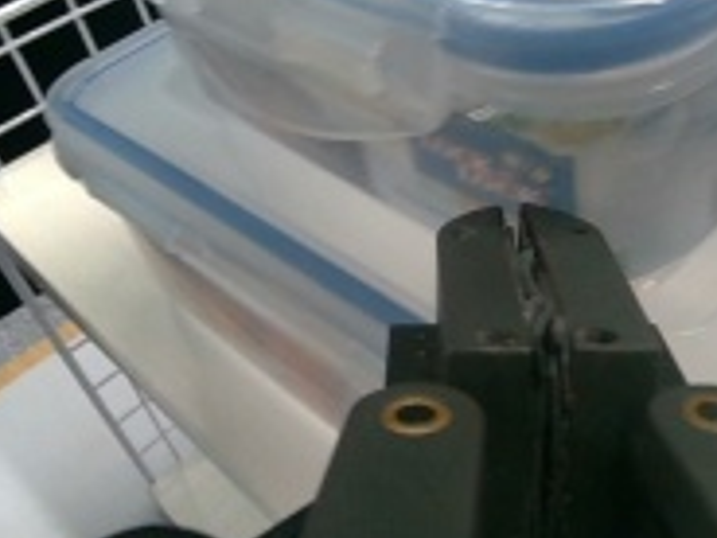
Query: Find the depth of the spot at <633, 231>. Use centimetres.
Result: 12.0
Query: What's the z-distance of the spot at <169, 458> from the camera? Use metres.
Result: 0.467
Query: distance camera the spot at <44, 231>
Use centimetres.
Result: 28.5
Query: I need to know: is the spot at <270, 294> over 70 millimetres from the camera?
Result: yes
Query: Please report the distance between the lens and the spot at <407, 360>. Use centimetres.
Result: 8.7
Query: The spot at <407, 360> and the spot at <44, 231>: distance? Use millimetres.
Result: 226
